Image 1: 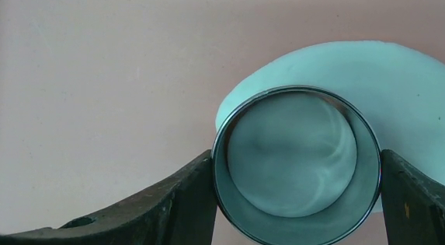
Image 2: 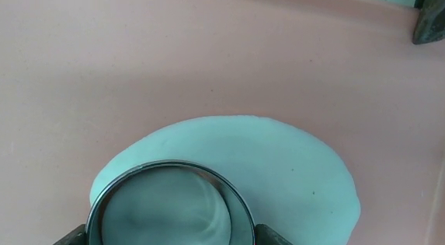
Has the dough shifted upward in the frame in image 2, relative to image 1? No.
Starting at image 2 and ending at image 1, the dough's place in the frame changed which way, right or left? Right.
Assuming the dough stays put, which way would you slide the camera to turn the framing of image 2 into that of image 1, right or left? Left.
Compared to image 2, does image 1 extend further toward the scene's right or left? Left.
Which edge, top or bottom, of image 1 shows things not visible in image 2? Bottom.
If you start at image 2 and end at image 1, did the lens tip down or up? Down.
